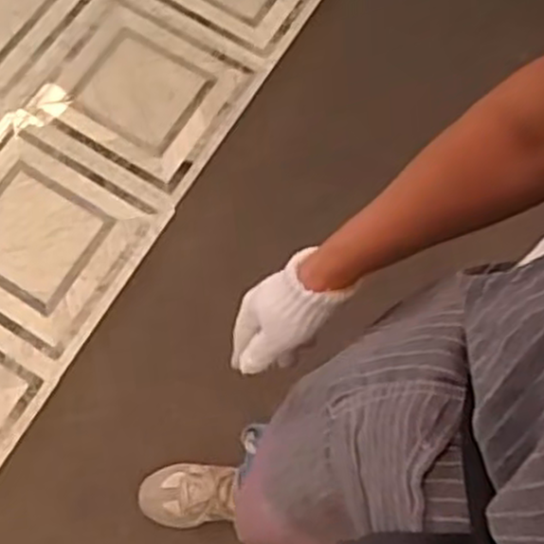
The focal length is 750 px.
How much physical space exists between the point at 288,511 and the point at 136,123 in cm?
97.3

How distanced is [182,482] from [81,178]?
1.942 feet

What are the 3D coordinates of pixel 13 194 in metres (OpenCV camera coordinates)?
(-0.490, -0.148, 1.362)

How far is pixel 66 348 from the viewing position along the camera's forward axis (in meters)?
1.315

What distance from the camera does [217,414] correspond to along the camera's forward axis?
1.348 metres

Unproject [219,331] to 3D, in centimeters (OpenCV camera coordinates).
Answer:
(-10.4, 10.9, 141.4)

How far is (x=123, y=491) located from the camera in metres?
1.270

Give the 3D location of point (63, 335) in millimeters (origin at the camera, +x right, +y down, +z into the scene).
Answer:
(-378, 116, 1320)

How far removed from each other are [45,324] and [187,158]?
0.431 meters

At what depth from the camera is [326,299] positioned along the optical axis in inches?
23.81

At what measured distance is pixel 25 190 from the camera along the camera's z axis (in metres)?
1.371

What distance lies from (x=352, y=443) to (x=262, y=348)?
0.164m

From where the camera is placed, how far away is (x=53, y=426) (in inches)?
49.79

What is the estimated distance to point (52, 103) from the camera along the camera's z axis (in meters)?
1.440

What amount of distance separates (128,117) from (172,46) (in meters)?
0.190

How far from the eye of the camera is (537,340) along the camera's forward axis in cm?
28.2

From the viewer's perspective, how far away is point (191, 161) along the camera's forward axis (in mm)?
1477
